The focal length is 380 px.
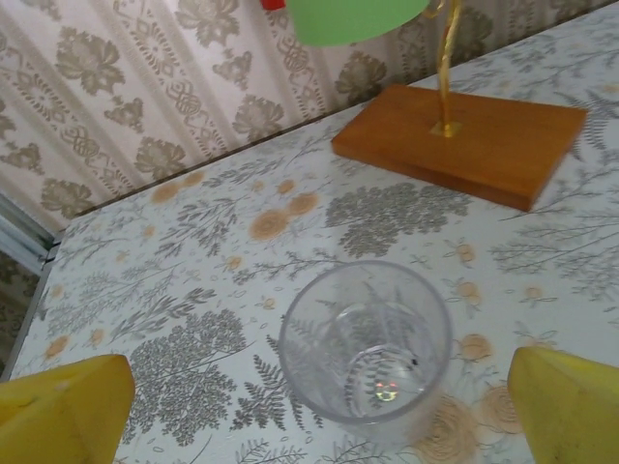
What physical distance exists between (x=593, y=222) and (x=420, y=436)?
203 millimetres

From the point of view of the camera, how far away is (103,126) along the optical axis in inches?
17.91

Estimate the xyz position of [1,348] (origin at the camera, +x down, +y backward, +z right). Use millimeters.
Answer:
(138, -444, -370)

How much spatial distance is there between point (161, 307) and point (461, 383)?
0.874 feet

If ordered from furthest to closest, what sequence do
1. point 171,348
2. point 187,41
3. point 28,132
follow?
point 28,132, point 187,41, point 171,348

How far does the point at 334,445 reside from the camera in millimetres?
233

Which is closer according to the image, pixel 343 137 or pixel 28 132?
pixel 343 137

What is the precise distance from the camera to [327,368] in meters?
0.234

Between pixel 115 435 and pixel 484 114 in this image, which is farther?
pixel 484 114

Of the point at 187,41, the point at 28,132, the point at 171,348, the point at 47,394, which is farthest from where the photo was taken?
the point at 28,132

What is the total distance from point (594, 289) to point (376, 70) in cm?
35.3

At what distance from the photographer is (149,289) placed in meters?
0.376

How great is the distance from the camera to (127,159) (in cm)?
49.0

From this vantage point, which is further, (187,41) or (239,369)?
(187,41)

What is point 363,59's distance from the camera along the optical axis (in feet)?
1.525

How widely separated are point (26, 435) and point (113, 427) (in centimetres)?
2.8

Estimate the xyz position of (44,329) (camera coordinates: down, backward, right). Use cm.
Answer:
(10.0, -38.5, -27.7)

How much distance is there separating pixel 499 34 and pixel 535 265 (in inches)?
14.01

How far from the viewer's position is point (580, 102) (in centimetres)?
36.5

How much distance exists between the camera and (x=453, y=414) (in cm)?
22.4

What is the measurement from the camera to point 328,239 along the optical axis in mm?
348

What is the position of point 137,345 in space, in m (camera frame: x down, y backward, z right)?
(0.101, -0.333, -0.156)

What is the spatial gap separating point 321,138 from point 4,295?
44.6 cm
